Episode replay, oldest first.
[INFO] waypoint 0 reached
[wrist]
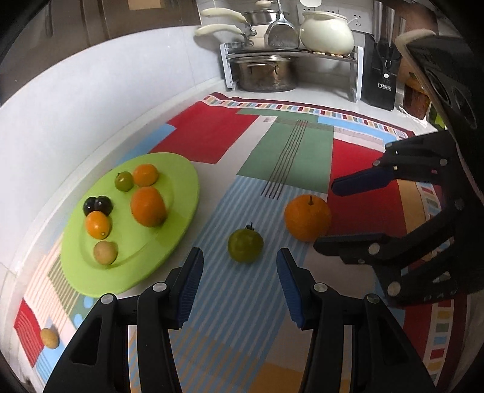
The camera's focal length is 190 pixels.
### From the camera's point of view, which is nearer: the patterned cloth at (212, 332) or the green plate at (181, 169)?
patterned cloth

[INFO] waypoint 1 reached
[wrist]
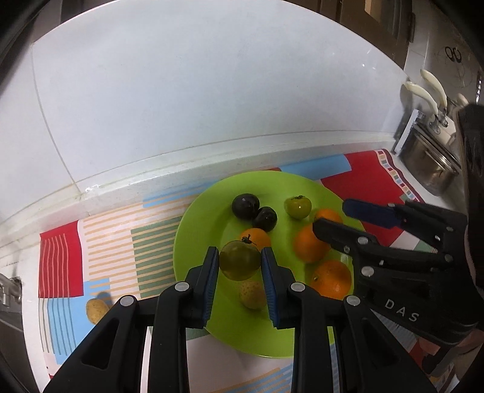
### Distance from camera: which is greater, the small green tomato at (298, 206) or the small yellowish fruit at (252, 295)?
small green tomato

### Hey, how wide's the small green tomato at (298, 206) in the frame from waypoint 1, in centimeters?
3.2

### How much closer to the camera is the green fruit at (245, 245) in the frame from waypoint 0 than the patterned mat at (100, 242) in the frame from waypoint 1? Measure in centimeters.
3.7

